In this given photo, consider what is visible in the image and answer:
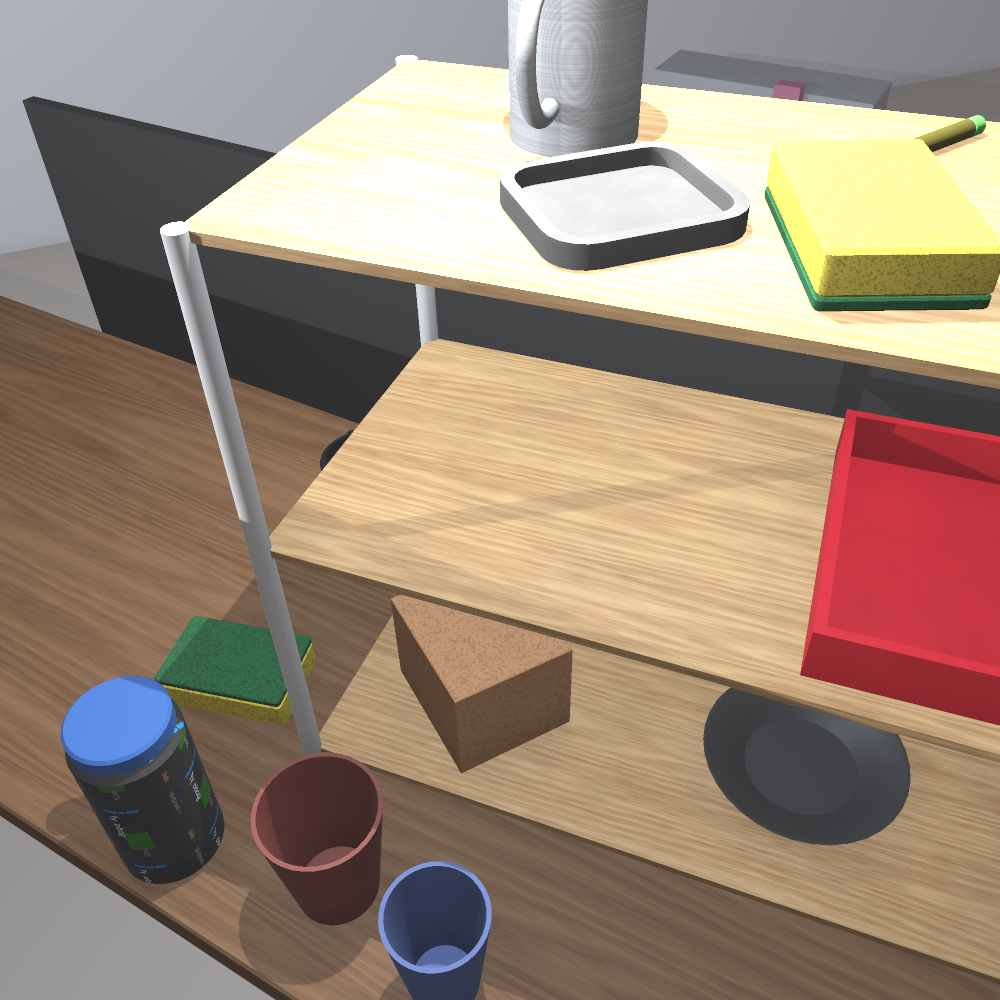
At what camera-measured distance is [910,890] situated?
65.7 centimetres

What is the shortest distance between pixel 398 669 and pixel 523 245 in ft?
1.493

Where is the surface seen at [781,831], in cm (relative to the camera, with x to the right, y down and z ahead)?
(19.4, 22.9, 66.9)

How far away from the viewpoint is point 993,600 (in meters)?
0.560

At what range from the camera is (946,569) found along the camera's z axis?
0.579 m

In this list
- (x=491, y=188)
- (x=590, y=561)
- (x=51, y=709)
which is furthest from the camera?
(x=51, y=709)

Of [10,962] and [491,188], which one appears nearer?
[491,188]

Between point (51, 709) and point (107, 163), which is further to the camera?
point (107, 163)

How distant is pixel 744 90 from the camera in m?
2.923

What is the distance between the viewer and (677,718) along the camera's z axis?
0.765 meters

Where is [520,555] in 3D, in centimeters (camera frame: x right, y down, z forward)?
(1.3, 3.4, 60.0)

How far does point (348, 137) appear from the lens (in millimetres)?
545

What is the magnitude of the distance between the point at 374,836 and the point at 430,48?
3.074 metres

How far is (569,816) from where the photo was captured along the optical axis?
0.704 metres

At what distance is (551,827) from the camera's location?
0.699 meters

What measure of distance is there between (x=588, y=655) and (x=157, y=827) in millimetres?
359

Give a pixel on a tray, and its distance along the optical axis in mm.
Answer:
(621, 204), 467 mm

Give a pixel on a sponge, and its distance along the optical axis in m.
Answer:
(231, 670), 0.779 m

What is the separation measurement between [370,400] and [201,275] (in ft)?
3.116
